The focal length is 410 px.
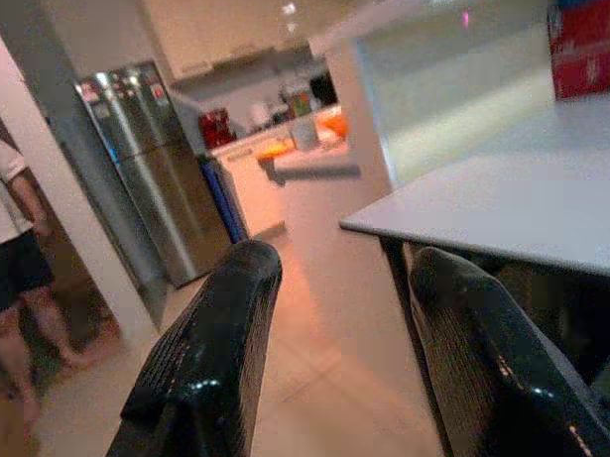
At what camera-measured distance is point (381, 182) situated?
796 millimetres

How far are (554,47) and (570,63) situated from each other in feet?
0.181

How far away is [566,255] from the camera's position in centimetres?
37.5

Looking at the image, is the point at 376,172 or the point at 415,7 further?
the point at 376,172

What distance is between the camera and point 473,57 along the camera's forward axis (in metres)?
0.849

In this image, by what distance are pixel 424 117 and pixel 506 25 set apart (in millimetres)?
323

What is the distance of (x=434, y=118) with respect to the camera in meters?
0.811

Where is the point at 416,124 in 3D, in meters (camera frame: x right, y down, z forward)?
(0.216, -0.204, 0.787)

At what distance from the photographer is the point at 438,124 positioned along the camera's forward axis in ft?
2.680

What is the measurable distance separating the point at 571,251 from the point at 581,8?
2.636 ft

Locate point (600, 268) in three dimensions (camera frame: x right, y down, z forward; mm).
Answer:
(254, 34, 343)

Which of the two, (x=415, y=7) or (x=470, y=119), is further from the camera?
(x=470, y=119)

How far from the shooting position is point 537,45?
3.068 ft

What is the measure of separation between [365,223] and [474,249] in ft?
0.660

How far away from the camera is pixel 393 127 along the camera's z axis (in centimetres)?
76.1

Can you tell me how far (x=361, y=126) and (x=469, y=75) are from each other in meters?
0.282

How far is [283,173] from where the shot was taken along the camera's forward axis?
1.175 metres

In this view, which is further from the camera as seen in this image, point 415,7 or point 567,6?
point 567,6

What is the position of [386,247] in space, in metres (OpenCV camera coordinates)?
(0.130, 0.030, 0.650)

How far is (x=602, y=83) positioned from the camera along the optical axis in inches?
35.37

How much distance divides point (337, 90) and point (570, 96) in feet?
1.957
